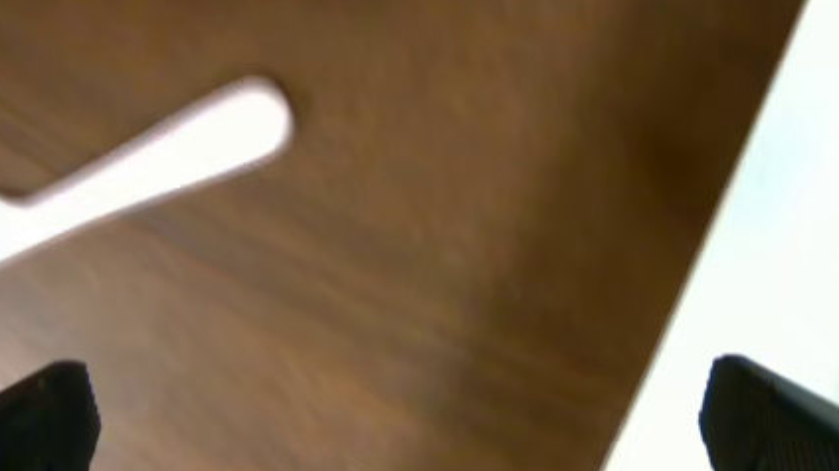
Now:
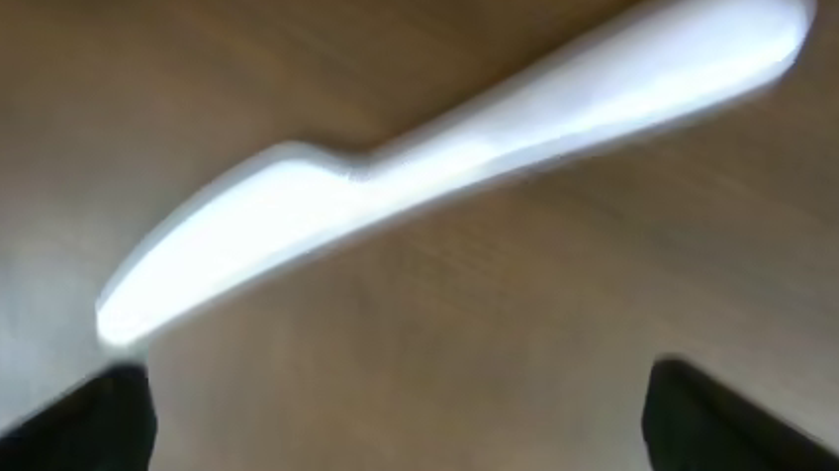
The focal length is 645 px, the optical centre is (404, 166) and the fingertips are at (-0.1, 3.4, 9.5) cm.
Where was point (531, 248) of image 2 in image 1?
[139, 259]
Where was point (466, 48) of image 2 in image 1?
[98, 126]
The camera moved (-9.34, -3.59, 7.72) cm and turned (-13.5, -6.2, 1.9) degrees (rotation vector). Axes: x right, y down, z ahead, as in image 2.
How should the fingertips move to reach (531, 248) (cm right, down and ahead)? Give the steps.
Match in image 1: (139, 259)
Lens distortion: small
Without the rotation = (139, 259) rotated by (13.5, 6.2, -1.9) degrees = (220, 113)
Parallax in x = 220 - 531 = -311 px
Pixels from centre = 220 - 404 = -184 px
Depth = (focal length * move right - pixels from centre * move ahead) / parallax = (645 * (-9.34) - (-184) * 7.72) / (-311) = (-6024.3 - (-1420.48)) / (-311) = -4603.82 / (-311) = 14.8 cm
Right of the camera = (x - centre x) * depth / focal length = (531 - 404) * 14.8 / 645 = 2.9 cm
Down from the camera = (y - centre y) * depth / focal length = (248 - 166) * 14.8 / 645 = 1.9 cm
Offset = (right, down, depth) - fingertips = (2.9, 1.9, 14.8) - (-0.1, 3.4, 9.5) = (3.0, -1.5, 5.3) cm
Between the fingers? no
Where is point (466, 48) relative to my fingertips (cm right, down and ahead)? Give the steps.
Match in image 1: (98, 126)
Lens distortion: small
Without the rotation = (98, 126) rotated by (13.5, 6.2, -1.9) degrees = (166, -17)
Parallax in x = 166 - 466 = -300 px
Pixels from centre = 166 - 404 = -238 px
Depth = (focal length * move right - pixels from centre * move ahead) / parallax = (645 * (-9.34) - (-238) * 7.72) / (-300) = (-6024.3 - (-1837.36)) / (-300) = -4186.94 / (-300) = 14.0 cm
Right of the camera = (x - centre x) * depth / focal length = (466 - 404) * 14.0 / 645 = 1.3 cm
Down from the camera = (y - centre y) * depth / focal length = (48 - 166) * 14.0 / 645 = -2.6 cm
Offset = (right, down, depth) - fingertips = (1.3, -2.6, 14.0) - (-0.1, 3.4, 9.5) = (1.4, -6.0, 4.5) cm
Between the fingers? no
